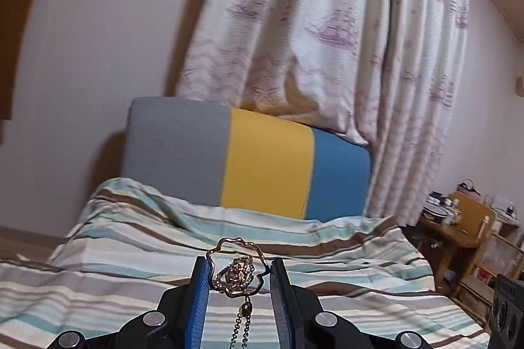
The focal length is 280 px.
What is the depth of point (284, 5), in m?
1.014
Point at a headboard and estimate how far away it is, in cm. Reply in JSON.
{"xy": [200, 152], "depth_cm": 101.7}
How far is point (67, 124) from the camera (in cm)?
110.6
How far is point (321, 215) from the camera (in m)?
1.240
